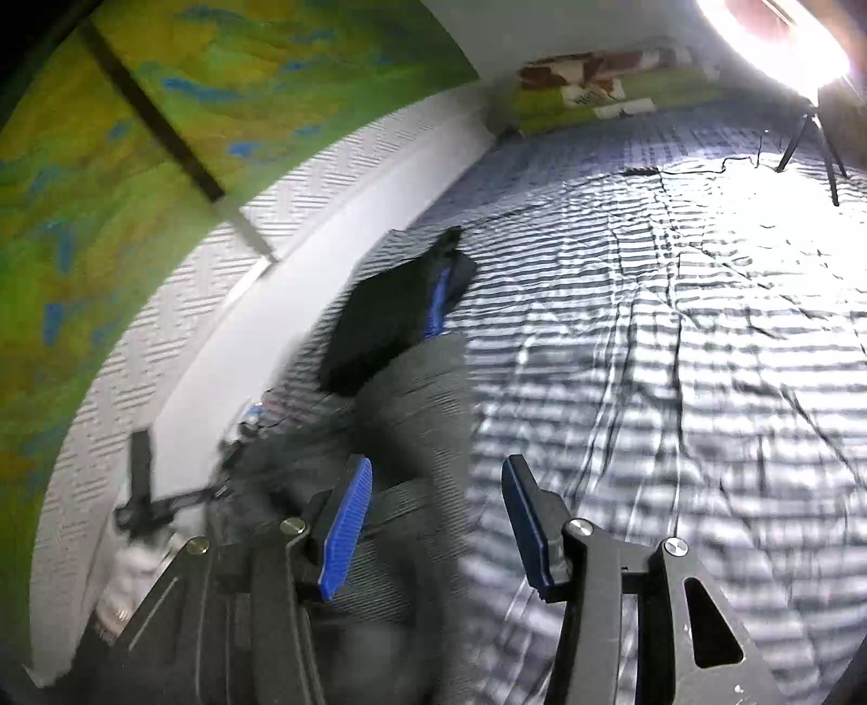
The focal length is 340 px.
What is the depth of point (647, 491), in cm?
18.7
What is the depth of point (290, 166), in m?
0.654
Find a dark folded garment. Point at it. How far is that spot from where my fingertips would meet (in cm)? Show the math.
Where the fingertips would meet: pixel (436, 465), depth ≈ 12.9 cm
Dark folded garment: pixel (391, 319), depth ≈ 41.4 cm
Ahead = object depth - fingertip depth = 41.4 - 12.9 = 28.5 cm
Right of the fingertips ≈ -5.4 cm
Down from the fingertips ≈ -10.2 cm
Straight-line distance = sqrt(ahead^2 + right^2 + down^2) = sqrt(28.5^2 + (-5.4)^2 + (-10.2)^2) = 30.7 cm
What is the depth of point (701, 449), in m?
0.176
